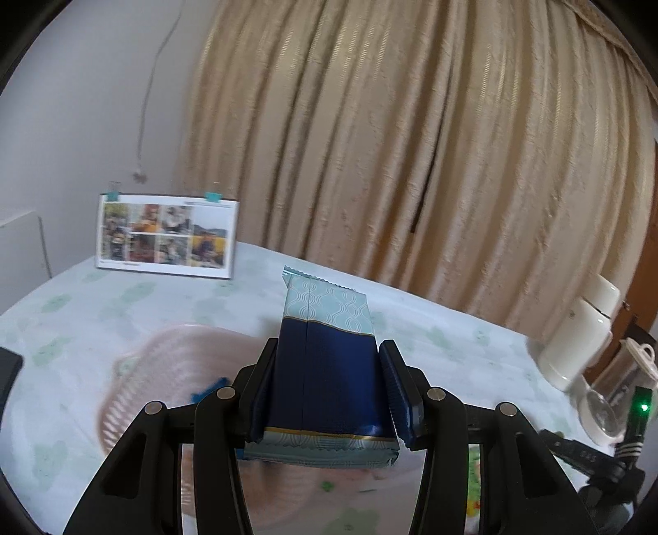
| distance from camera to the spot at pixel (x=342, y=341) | 10.8 centimetres. |
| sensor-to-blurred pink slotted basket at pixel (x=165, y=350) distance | 19.3 centimetres. |
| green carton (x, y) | No green carton in this image. |
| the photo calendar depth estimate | 37.8 centimetres. |
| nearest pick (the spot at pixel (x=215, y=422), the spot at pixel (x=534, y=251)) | The spot at pixel (x=215, y=422). |
